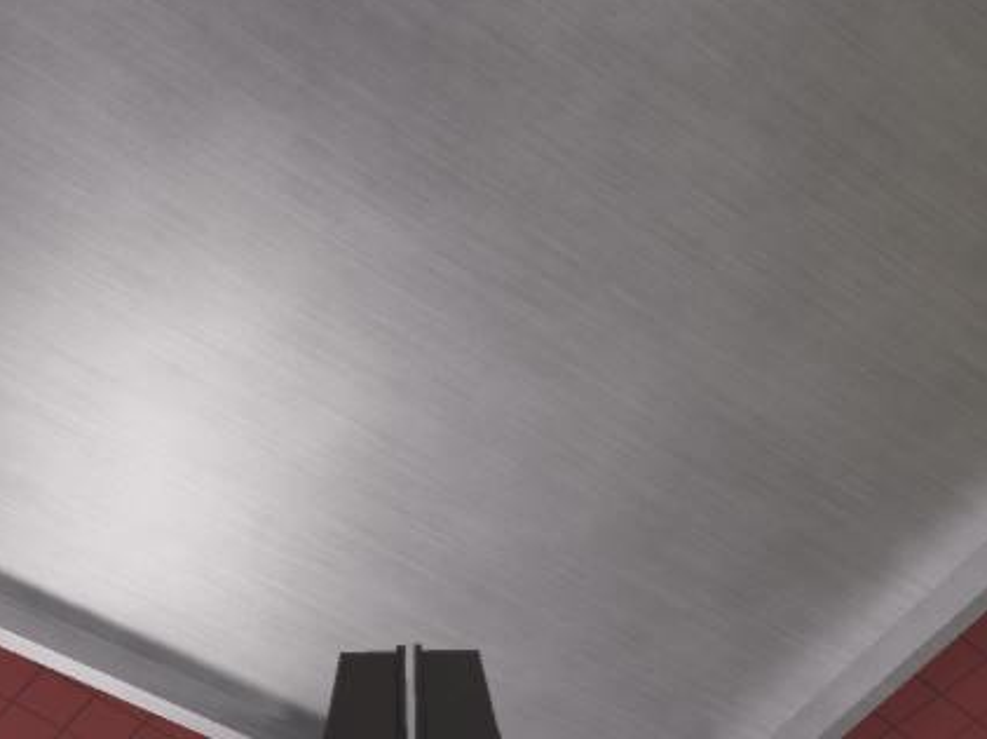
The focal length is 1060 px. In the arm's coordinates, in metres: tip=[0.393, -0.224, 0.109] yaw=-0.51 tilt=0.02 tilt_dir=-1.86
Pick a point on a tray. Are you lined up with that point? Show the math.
Tray: at (404, 263)
Spot straight below the gripper: (397, 241)
Error right in the picture ~ 0.001 m
Error up in the picture ~ -0.004 m
Picture right, in the arm's axes = (cos(yaw), sin(yaw)) = (cos(-0.51), sin(-0.51)) = (0.873, -0.488)
Picture up, in the arm's axes = (-sin(yaw), cos(yaw)) = (0.488, 0.873)
Move = error right * picture right + error up * picture up = 0.001 * (0.873, -0.488) + (-0.004) * (0.488, 0.873) = (-0.001, -0.004) m
New position = tip + move = (0.393, -0.224) + (-0.001, -0.004) = (0.392, -0.228) m
Length of the move = sqrt((-0.001)**2 + (-0.004)**2) = 0.004 m
Lined up (within 0.02 m)? 0.004 < 0.02, so yes
